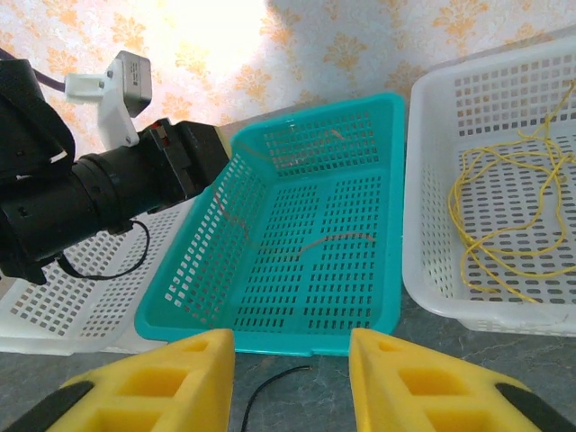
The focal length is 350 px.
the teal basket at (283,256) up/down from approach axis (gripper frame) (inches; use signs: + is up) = -7
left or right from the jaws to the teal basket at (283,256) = left
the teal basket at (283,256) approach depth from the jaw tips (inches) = 13
